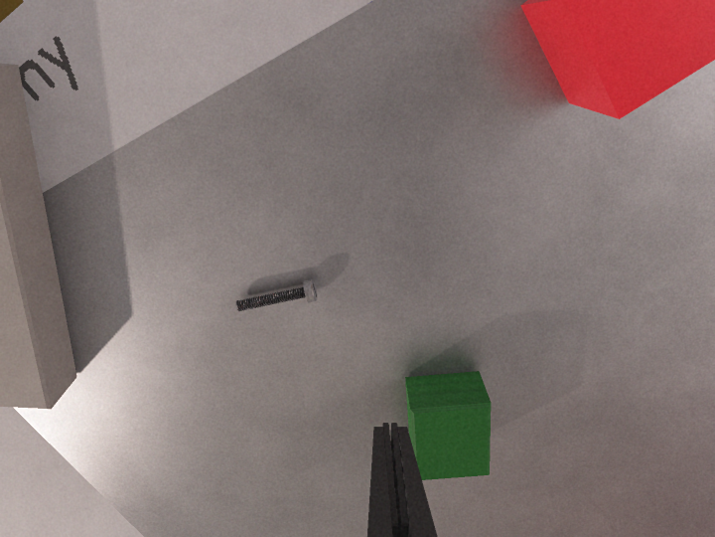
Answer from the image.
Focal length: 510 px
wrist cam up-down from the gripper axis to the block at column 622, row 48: 98 mm up.
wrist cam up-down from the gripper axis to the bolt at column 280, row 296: 21 mm up.
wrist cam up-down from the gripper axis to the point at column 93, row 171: 63 mm up.
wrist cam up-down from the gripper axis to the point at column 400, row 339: 1 mm up.
